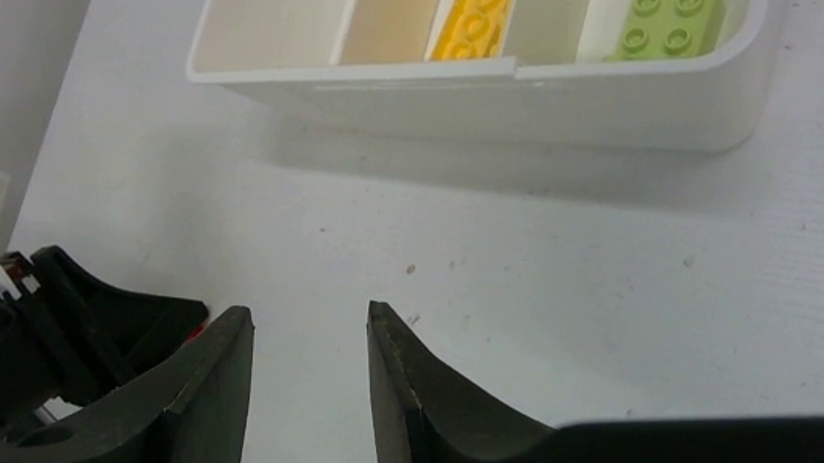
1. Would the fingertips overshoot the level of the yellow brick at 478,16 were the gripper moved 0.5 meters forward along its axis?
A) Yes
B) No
A
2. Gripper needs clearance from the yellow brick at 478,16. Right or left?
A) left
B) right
A
